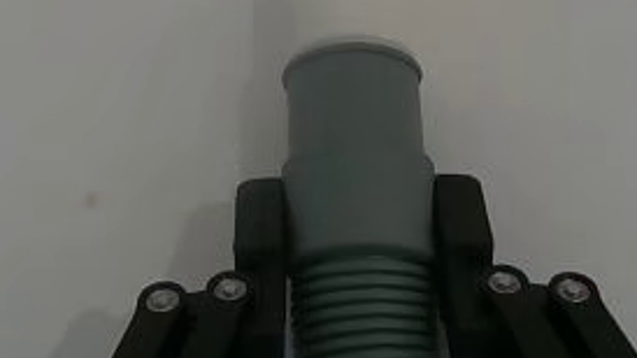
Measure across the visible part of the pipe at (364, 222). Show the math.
Real span ≈ 2.4 cm
Edges: (289, 227), (431, 219)
Apparent span = √((431 - 289)² + (227 - 219)²) = 142 px
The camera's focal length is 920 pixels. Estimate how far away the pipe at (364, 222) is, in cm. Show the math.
Distance = focal length · real span / apparent span = 920 · 2.4 / 142 = 15.5 cm
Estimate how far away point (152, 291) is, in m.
0.147
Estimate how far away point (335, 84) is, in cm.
16.4
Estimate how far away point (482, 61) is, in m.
0.183
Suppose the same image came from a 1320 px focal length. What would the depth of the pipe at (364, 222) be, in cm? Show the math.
Distance = focal length · real span / apparent span = 1320 · 2.4 / 142 = 22.3 cm
